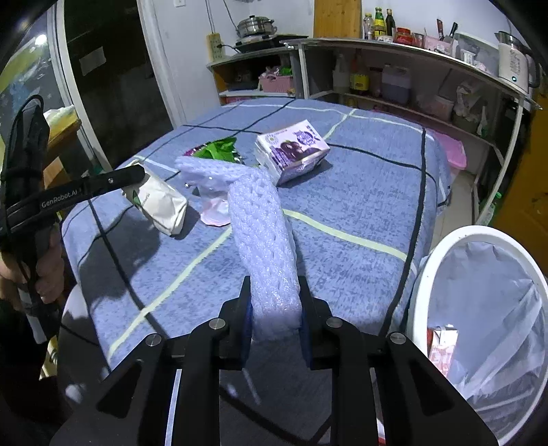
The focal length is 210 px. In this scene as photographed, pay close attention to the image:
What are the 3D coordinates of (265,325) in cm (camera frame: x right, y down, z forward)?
(-0.3, 4.2, 8.7)

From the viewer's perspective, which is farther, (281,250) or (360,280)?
(360,280)

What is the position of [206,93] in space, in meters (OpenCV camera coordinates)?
(-0.464, -0.958, 1.199)

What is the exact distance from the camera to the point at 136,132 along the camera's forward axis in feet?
7.980

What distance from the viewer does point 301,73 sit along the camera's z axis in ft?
2.682

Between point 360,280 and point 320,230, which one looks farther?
point 320,230

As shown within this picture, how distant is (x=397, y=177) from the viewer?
217mm

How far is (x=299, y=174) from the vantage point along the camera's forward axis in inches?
9.03

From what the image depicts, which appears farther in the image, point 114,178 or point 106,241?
point 106,241

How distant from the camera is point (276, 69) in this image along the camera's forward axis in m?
0.901

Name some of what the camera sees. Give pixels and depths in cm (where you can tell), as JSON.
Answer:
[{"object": "purple drink carton", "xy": [291, 151], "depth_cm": 21.5}, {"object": "pink lid", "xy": [216, 209], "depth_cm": 22.5}, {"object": "lavender foam net sleeve", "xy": [262, 240]}, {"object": "clear liner", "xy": [486, 309]}, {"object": "pink carton", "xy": [442, 350]}]

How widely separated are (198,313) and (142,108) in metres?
3.465

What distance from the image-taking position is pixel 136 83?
2.026 m

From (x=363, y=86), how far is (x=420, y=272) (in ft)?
3.869

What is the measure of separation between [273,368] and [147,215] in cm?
17.4

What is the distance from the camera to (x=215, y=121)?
0.458m

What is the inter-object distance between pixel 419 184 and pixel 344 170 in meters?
0.097

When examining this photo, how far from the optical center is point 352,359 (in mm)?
55
